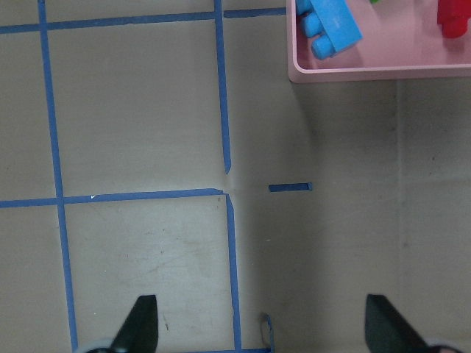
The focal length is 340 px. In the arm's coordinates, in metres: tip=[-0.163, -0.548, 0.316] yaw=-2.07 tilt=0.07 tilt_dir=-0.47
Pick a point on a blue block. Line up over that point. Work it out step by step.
Blue block: pixel (329, 20)
Where the gripper would land: (248, 209)
Gap right in the image ≈ 0.105 m
Gap up in the image ≈ 0.242 m
Image right, in the arm's axes = (cos(yaw), sin(yaw)) = (cos(-2.07), sin(-2.07)) = (-0.479, -0.878)
Image up, in the arm's axes = (-sin(yaw), cos(yaw)) = (0.878, -0.479)
Move = gap right × image right + gap up × image up = 0.105 × (-0.479, -0.878) + 0.242 × (0.878, -0.479) = (0.162, -0.208) m
Target = tip + move = (-0.163, -0.548) + (0.162, -0.208) = (-0.001, -0.756) m
Length of the move = √(0.162² + (-0.208)²) = 0.264 m
Lined up already (within 0.02 m)? 0.264 ≥ 0.02, so no
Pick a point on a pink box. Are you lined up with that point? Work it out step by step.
Pink box: pixel (402, 44)
Where the gripper would land: (248, 209)
Gap right in the image ≈ 0.212 m
Gap up in the image ≈ 0.221 m
Image right, in the arm's axes = (cos(yaw), sin(yaw)) = (cos(-2.07), sin(-2.07)) = (-0.479, -0.878)
Image up, in the arm's axes = (-sin(yaw), cos(yaw)) = (0.878, -0.479)
Move = gap right × image right + gap up × image up = 0.212 × (-0.479, -0.878) + 0.221 × (0.878, -0.479) = (0.092, -0.292) m
Target = tip + move = (-0.163, -0.548) + (0.092, -0.292) = (-0.071, -0.840) m
Length of the move = √(0.092² + (-0.292)²) = 0.306 m
Lined up (within 0.02 m)? 0.306 ≥ 0.02, so no
